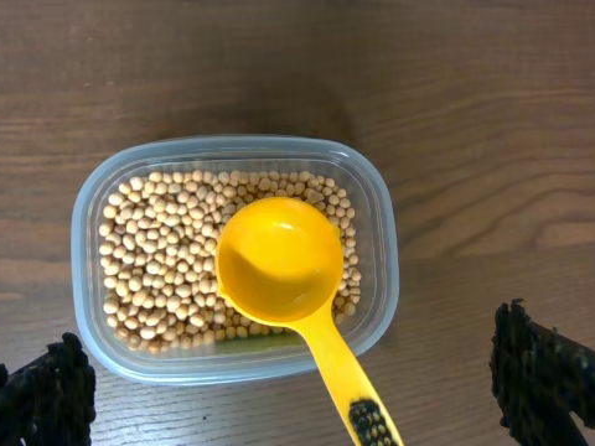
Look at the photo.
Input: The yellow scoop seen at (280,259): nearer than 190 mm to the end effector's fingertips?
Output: yes
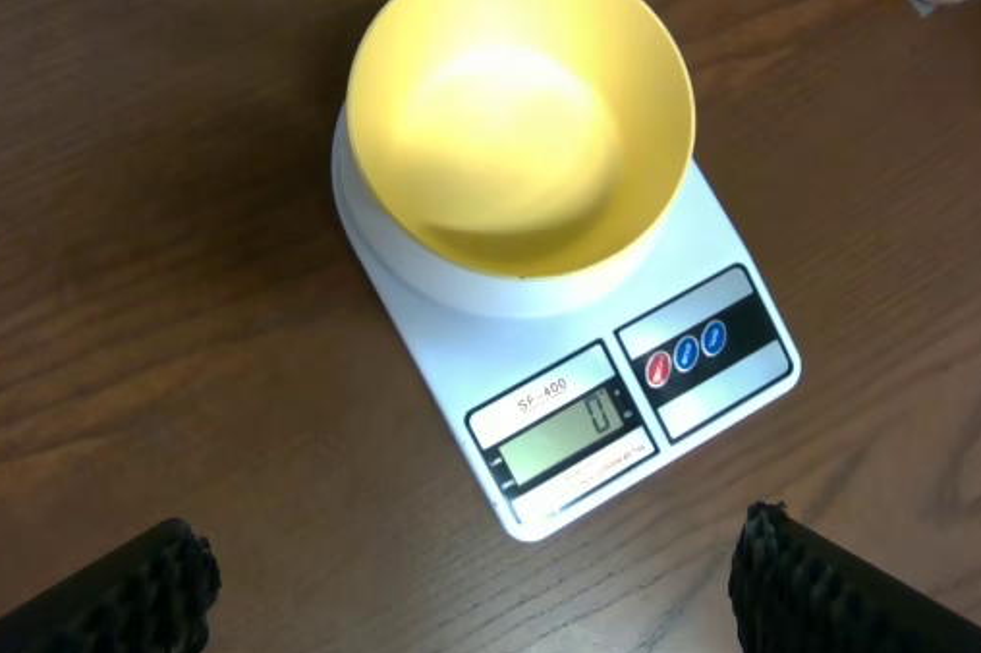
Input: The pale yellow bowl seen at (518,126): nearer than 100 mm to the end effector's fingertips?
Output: no
